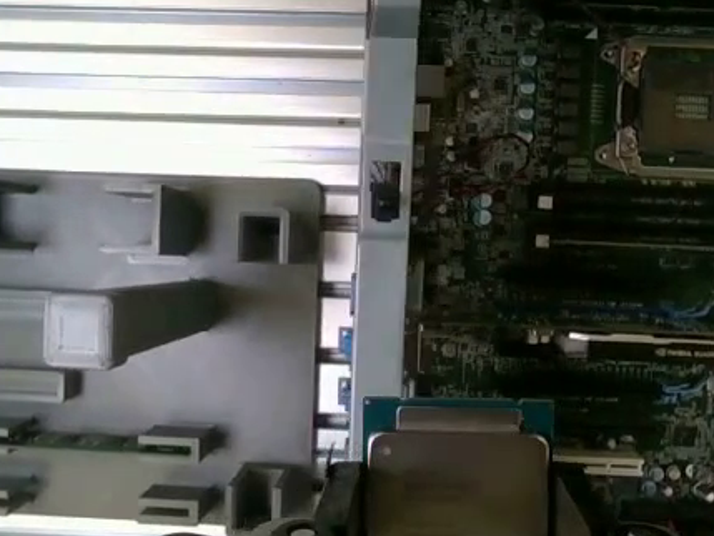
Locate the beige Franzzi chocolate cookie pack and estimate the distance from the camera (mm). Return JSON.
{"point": null, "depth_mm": null}

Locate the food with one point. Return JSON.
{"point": null}

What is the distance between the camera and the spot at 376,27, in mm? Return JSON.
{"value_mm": 221}

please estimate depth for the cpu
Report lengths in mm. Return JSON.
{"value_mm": 153}

